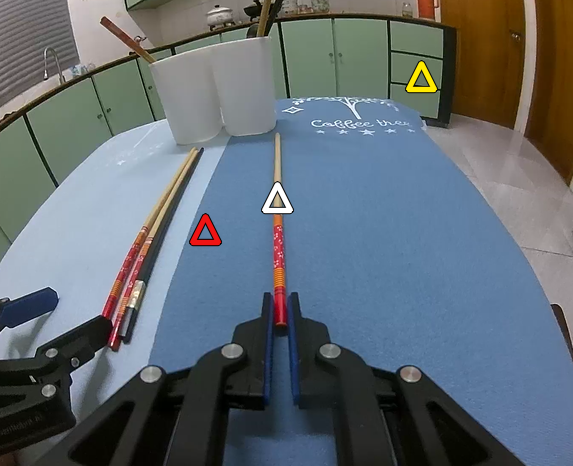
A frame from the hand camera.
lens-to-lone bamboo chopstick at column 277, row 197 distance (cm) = 20
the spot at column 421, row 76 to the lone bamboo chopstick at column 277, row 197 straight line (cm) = 179
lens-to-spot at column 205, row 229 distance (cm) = 18
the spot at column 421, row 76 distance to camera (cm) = 135
